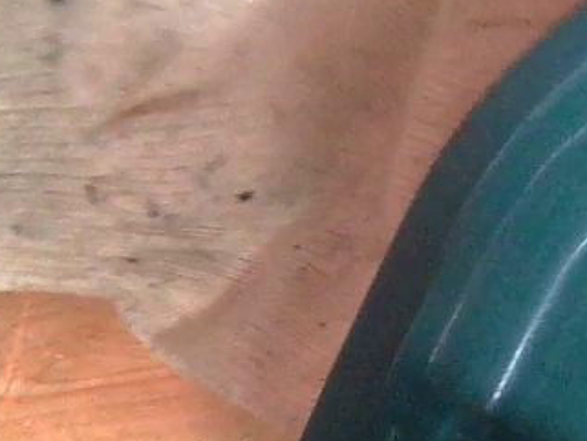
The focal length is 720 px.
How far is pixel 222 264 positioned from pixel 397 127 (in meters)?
0.044

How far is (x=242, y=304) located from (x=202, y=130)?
3.6cm

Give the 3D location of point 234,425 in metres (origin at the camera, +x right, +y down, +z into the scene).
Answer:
(-0.012, 0.043, 0.149)

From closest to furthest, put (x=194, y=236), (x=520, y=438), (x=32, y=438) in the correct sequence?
(x=520, y=438)
(x=194, y=236)
(x=32, y=438)

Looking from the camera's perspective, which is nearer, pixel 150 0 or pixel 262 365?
pixel 150 0

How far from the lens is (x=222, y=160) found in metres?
0.126

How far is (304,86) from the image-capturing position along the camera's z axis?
0.120m

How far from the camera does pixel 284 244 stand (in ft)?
0.439

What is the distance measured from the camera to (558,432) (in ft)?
0.380

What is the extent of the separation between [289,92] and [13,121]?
0.055 meters

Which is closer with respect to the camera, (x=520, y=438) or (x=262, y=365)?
(x=520, y=438)

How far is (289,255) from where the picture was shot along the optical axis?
0.134m

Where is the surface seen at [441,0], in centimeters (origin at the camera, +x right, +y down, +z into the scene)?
(2.3, -3.4, 11.4)

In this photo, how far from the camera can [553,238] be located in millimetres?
109

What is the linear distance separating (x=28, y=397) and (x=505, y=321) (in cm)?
11.3

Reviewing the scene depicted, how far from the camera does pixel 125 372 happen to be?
15.8 centimetres

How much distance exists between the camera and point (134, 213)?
0.450ft

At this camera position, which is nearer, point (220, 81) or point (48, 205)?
point (220, 81)

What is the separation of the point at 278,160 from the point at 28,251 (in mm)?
62

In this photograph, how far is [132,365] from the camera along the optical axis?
15.7 cm

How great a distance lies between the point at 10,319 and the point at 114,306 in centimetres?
2.8

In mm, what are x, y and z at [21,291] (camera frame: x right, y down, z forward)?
(-61, 17, 167)

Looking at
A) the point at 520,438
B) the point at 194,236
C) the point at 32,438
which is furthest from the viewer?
the point at 32,438
